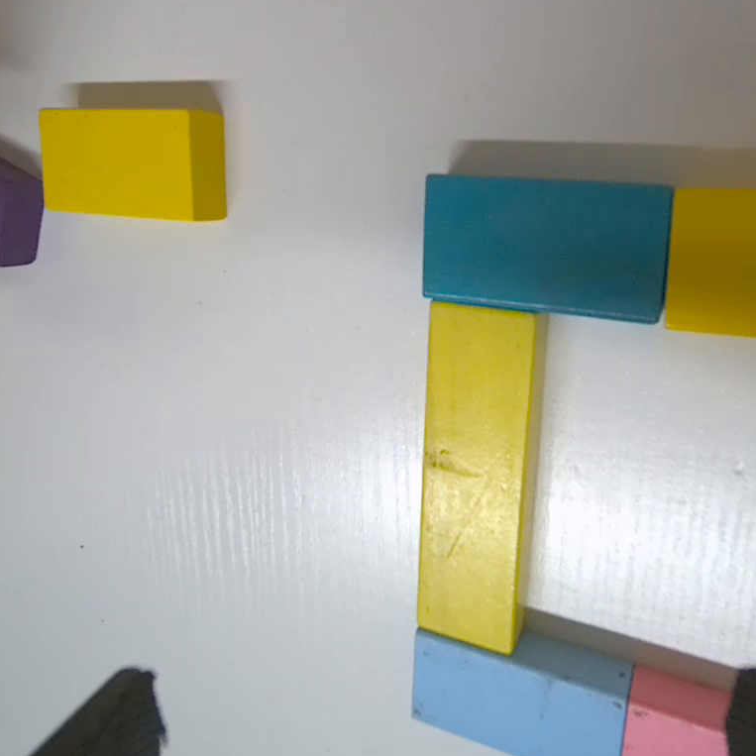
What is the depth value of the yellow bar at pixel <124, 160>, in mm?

Roughly 197 millimeters.

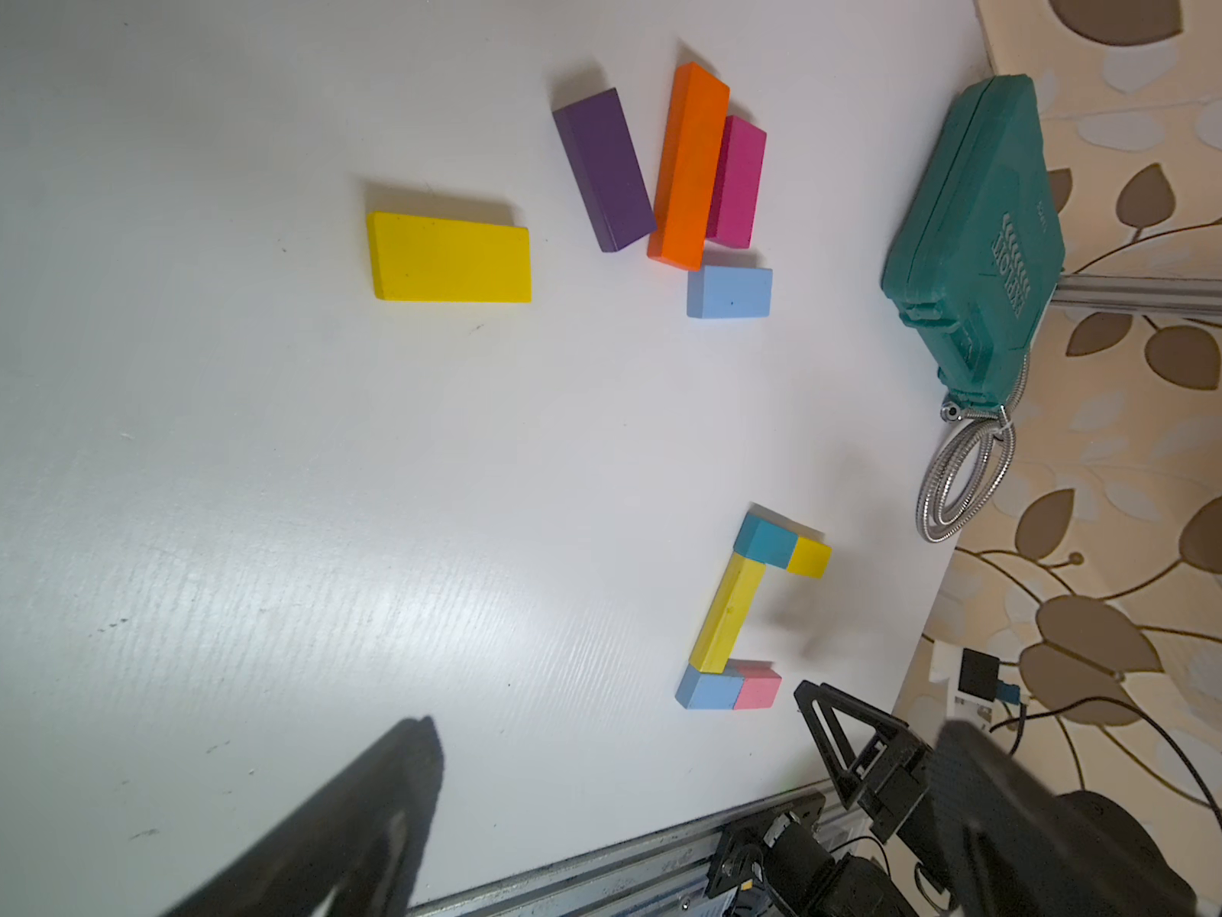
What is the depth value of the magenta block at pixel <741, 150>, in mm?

Roughly 285 millimeters.

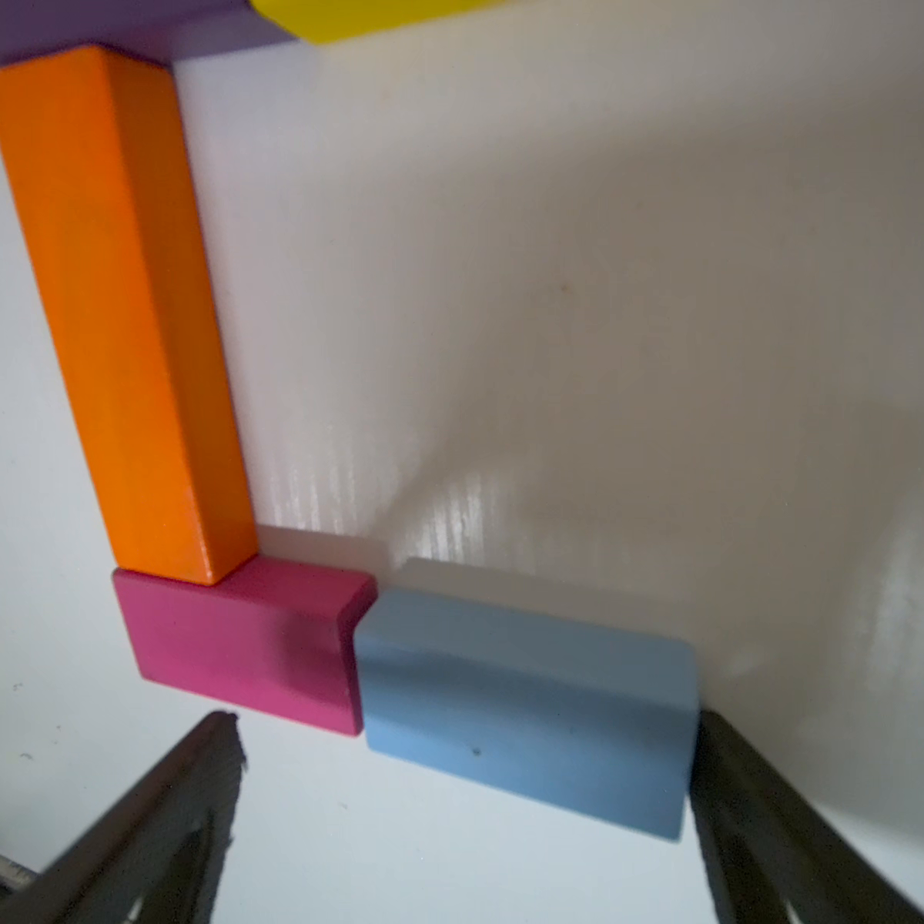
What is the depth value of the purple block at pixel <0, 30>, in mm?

Roughly 82 millimeters.

